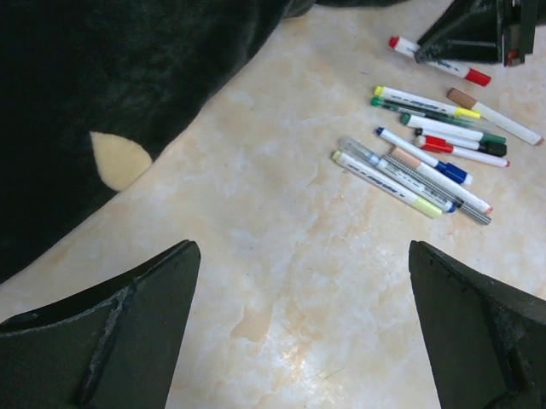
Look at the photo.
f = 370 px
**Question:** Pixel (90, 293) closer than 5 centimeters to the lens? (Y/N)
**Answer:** N

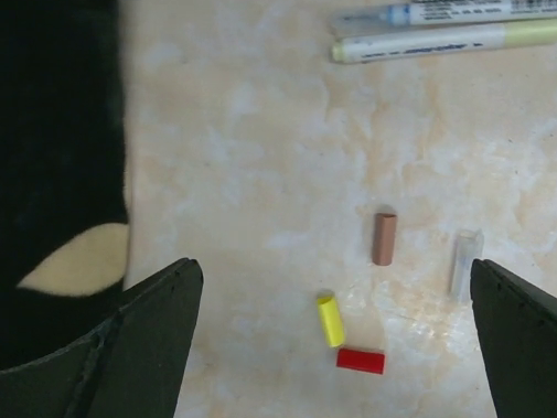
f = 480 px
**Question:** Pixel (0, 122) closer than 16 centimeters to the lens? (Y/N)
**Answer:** N

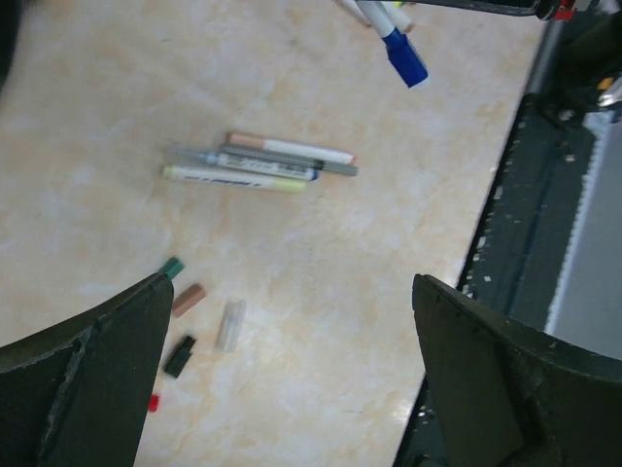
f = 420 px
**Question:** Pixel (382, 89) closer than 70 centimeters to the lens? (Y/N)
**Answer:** Y

